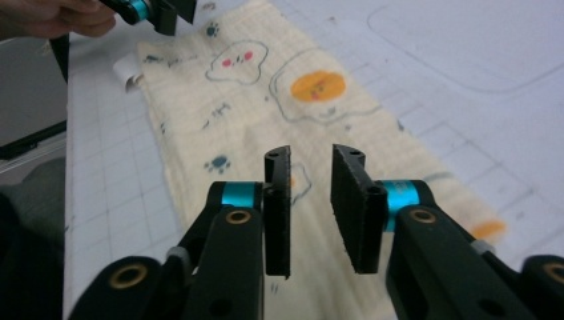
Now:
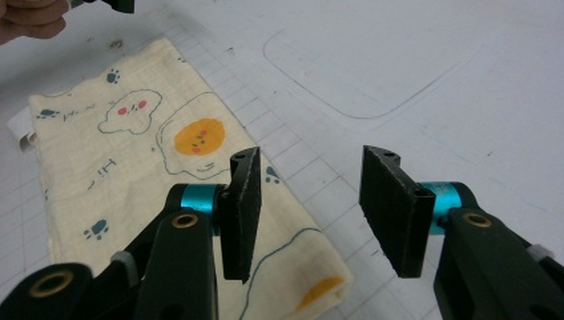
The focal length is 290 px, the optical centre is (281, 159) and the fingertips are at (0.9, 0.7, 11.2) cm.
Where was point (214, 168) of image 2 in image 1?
[337, 112]
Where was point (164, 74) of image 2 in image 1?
[266, 25]
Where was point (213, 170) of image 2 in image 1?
[336, 114]
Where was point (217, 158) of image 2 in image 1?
[339, 103]
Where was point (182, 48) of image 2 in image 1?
[280, 10]
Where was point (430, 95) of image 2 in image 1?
[563, 76]
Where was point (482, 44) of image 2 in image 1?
out of view
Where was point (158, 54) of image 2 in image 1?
[258, 7]
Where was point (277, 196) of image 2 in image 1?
[410, 144]
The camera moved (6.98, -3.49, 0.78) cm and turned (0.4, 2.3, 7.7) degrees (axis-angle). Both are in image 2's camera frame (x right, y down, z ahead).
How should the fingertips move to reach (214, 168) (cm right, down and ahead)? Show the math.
Same point in image 1: (337, 112)
Lens distortion: small
With the camera's turn undone = (337, 112) rotated by (-0.4, -2.3, -7.7) degrees = (318, 108)
Disparity in x = 318 - 214 = 104 px
Pixels from centre = 318 - 281 = 37 px
Depth = (focal length · move right - pixels from centre · move ahead) / disparity = (290 · 6.98 - 37 · 0.78) / 104 = (2024.2 - 28.86) / 104 = 1995.34 / 104 = 19.2 cm
Right of the camera = (x - centre x) · depth / focal length = (214 - 281) · 19.2 / 290 = -4.4 cm
Down from the camera = (y - centre y) · depth / focal length = (168 - 159) · 19.2 / 290 = 0.6 cm
Offset = (right, down, depth) - fingertips = (-4.4, 0.6, 19.2) - (0.9, 0.7, 11.2) = (-5.3, -0.1, 8.0) cm
If I closed now, would that point be between the fingertips? no
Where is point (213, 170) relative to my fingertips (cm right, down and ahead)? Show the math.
Same point in image 1: (336, 114)
Lens distortion: small
With the camera's turn undone = (336, 114) rotated by (-0.4, -2.3, -7.7) degrees = (318, 110)
Disparity in x = 318 - 213 = 105 px
Pixels from centre = 318 - 281 = 37 px
Depth = (focal length · move right - pixels from centre · move ahead) / disparity = (290 · 6.98 - 37 · 0.78) / 105 = (2024.2 - 28.86) / 105 = 1995.34 / 105 = 19.0 cm
Right of the camera = (x - centre x) · depth / focal length = (213 - 281) · 19.0 / 290 = -4.5 cm
Down from the camera = (y - centre y) · depth / focal length = (170 - 159) · 19.0 / 290 = 0.7 cm
Offset = (right, down, depth) - fingertips = (-4.5, 0.7, 19.0) - (0.9, 0.7, 11.2) = (-5.4, 0.0, 7.8) cm
If I closed now, would that point be between the fingertips? no
